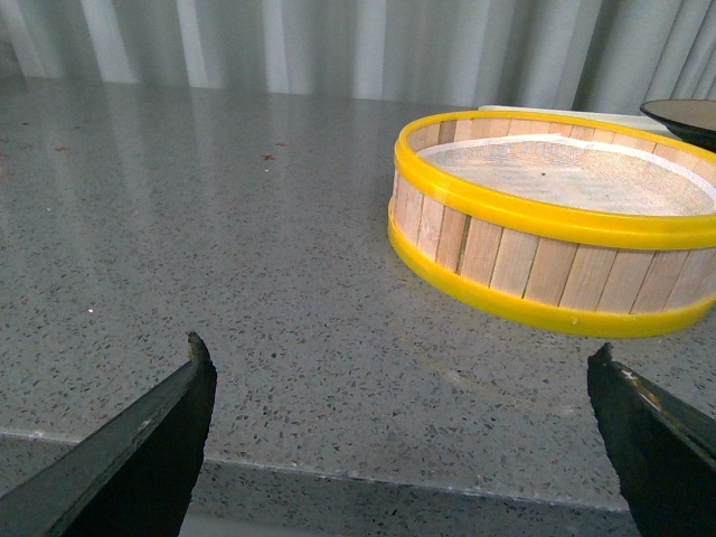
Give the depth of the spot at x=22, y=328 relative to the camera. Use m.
0.219 m.
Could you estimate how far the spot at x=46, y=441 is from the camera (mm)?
167 mm.
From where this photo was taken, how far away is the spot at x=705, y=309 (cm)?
24.0 cm.
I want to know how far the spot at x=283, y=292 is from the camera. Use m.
0.255 m.
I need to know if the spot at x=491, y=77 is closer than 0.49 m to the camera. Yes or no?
No.
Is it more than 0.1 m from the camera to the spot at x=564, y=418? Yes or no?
Yes.
